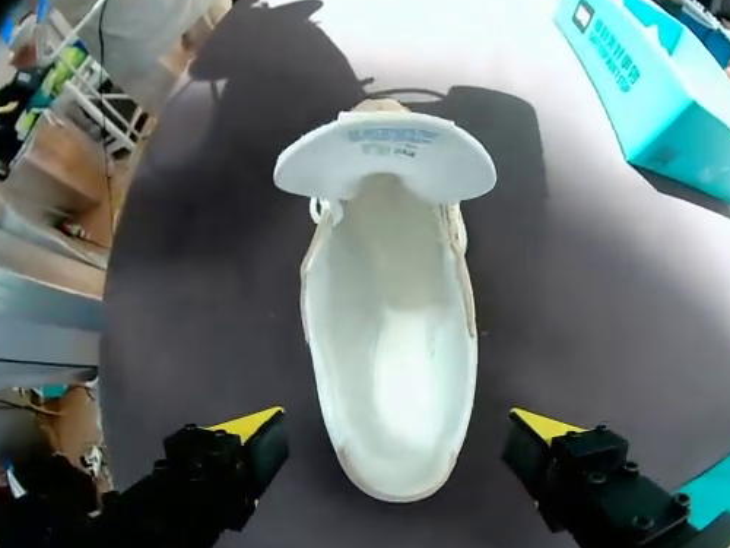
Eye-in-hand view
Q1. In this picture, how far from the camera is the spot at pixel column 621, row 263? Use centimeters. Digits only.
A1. 22.7

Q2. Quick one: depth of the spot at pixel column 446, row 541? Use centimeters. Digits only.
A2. 18.5

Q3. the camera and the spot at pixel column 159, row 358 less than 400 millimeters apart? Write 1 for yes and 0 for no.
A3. 1

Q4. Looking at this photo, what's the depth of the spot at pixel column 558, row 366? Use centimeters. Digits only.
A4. 21.4

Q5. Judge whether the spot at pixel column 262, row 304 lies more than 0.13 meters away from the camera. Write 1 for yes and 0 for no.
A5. 1

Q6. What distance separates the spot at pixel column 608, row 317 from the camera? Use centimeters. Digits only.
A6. 21.7

